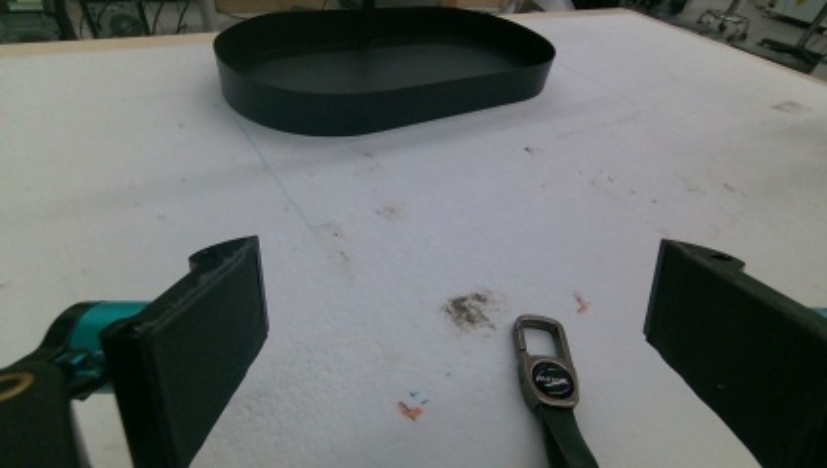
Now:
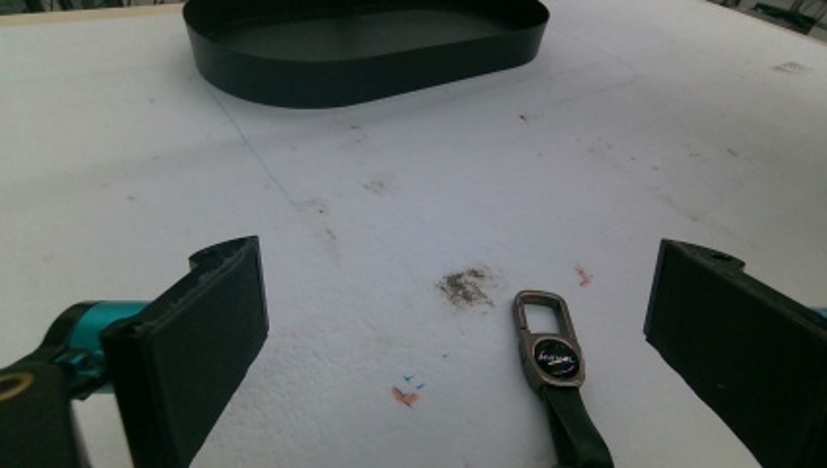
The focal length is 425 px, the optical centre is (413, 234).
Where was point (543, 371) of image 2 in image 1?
[539, 391]
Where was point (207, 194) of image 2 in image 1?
[231, 215]
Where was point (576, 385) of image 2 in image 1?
[570, 405]
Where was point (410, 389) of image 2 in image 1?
[415, 404]
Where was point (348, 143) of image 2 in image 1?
[362, 170]
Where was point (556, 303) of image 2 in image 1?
[555, 328]
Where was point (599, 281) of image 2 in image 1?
[596, 309]
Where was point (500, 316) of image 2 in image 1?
[501, 339]
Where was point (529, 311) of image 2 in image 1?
[529, 334]
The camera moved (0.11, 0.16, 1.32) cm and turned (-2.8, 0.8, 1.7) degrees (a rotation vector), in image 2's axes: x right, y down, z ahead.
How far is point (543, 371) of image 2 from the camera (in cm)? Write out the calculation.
Same point in image 1: (539, 391)
Lens distortion: small
With the camera's turn undone = (539, 391) rotated by (2.8, -0.8, -1.7) degrees = (535, 364)
Shift in x = 535 - 543 = -8 px, too small to triangulate
Estimated depth: about 14.6 cm
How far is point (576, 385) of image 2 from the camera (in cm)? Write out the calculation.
Same point in image 1: (570, 405)
Lens distortion: small
With the camera's turn undone = (570, 405) rotated by (2.8, -0.8, -1.7) degrees = (565, 376)
Shift in x = 565 - 576 = -11 px
Pixels from centre = 565 - 413 = 152 px
Depth = (focal length * move right - pixels from centre * move ahead) / shift = (425 * 0.11 - 152 * 1.32) / (-11) = (46.75 - 200.64) / (-11) = -153.89 / (-11) = 14.0 cm
